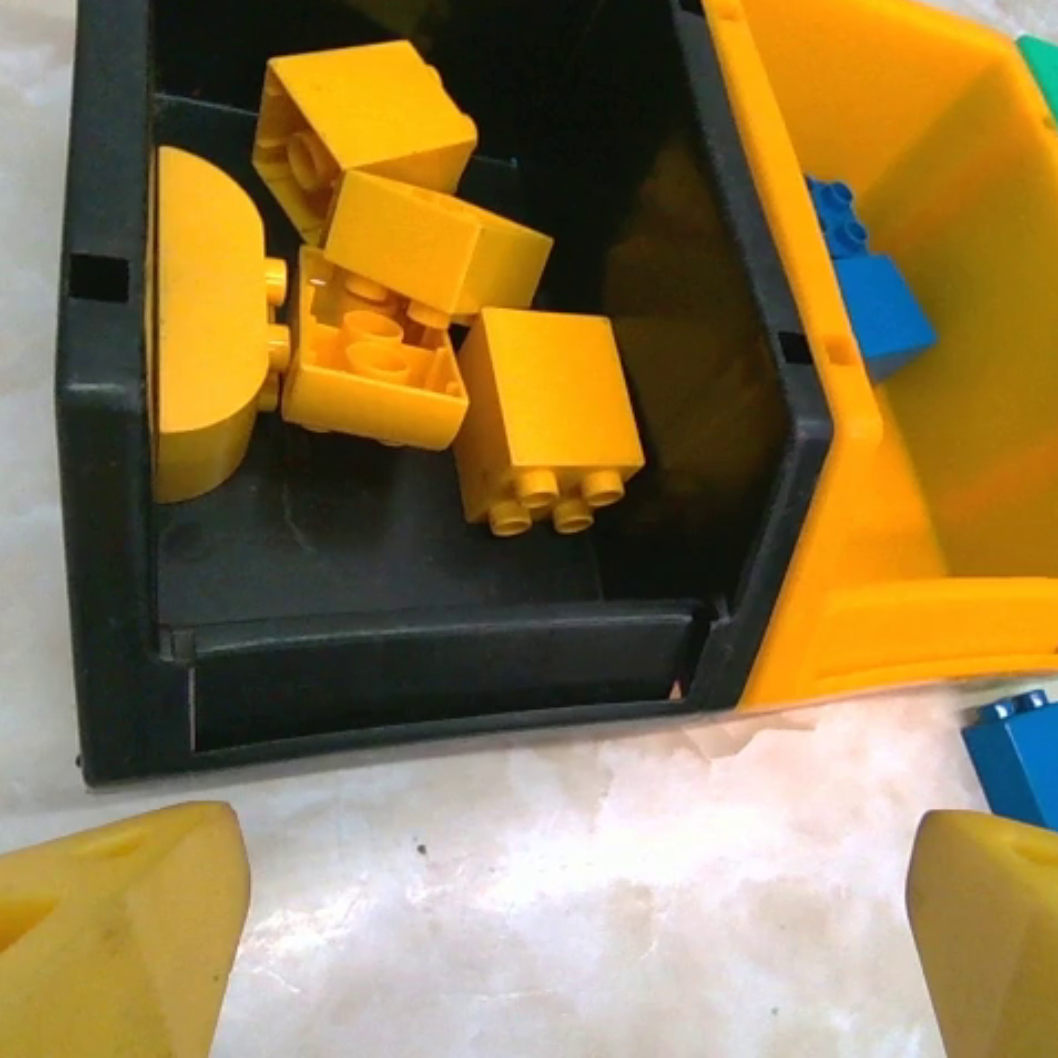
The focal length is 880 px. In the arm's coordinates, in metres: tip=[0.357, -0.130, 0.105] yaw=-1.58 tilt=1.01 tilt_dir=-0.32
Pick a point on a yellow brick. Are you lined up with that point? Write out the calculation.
Yellow brick: at (367, 105)
Spot straight below the gripper: (366, 906)
Offset right in the image ≈ -0.030 m
Offset up in the image ≈ 0.163 m
Image right, in the arm's axes = (cos(yaw), sin(yaw)) = (cos(-1.58), sin(-1.58)) = (-0.009, -1.000)
Image up, in the arm's axes = (-sin(yaw), cos(yaw)) = (1.000, -0.009)
Move = offset right × image right + offset up × image up = -0.030 × (-0.009, -1.000) + 0.163 × (1.000, -0.009) = (0.163, 0.029) m
Target = tip + move = (0.357, -0.130) + (0.163, 0.029) = (0.520, -0.101) m
Length of the move = √(0.163² + 0.029²) = 0.166 m
Lined up (within 0.02 m)? 0.166 ≥ 0.02, so no
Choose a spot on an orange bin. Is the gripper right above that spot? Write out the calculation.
Orange bin: at (1008, 486)
Spot straight below the gripper: (366, 906)
Offset right in the image ≈ 0.162 m
Offset up in the image ≈ 0.114 m
Image right, in the arm's axes = (cos(yaw), sin(yaw)) = (cos(-1.58), sin(-1.58)) = (-0.009, -1.000)
Image up, in the arm's axes = (-sin(yaw), cos(yaw)) = (1.000, -0.009)
Move = offset right × image right + offset up × image up = 0.162 × (-0.009, -1.000) + 0.114 × (1.000, -0.009) = (0.113, -0.163) m
Target = tip + move = (0.357, -0.130) + (0.113, -0.163) = (0.470, -0.293) m
Length of the move = √(0.113² + (-0.163)²) = 0.198 m
Lined up (within 0.02 m)? 0.198 ≥ 0.02, so no
